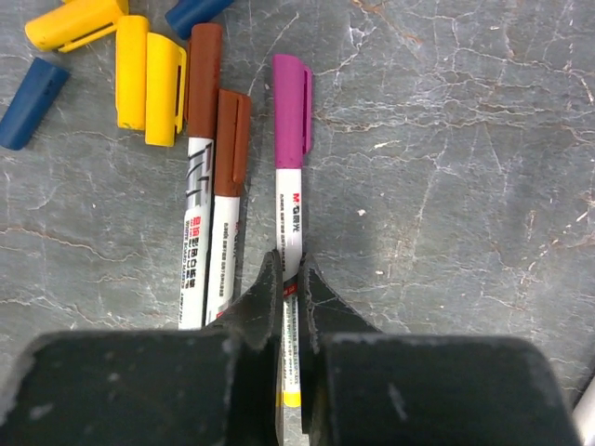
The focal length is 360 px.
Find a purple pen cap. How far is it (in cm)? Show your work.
Location: (292, 76)
Opposite edges: (291, 55), (295, 168)
Span in pixels = sqrt((295 - 291)**2 + (168 - 55)**2) = 113 px
True span ~ 4.0 cm
Depth = focal length * true span / span in pixels = 360 * 4.0 / 113 = 12.7 cm
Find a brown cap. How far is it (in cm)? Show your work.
Location: (234, 104)
Opposite edges: (229, 196), (235, 92)
Span in pixels = sqrt((235 - 229)**2 + (196 - 92)**2) = 104 px
True span ~ 3.9 cm
Depth = focal length * true span / span in pixels = 360 * 3.9 / 104 = 13.5 cm
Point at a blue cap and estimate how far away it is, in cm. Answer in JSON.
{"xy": [44, 79], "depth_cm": 14.4}
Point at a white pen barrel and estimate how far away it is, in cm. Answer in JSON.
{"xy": [226, 216], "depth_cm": 14.3}
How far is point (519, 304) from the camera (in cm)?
14.5
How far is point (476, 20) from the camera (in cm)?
13.2
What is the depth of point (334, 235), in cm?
14.9
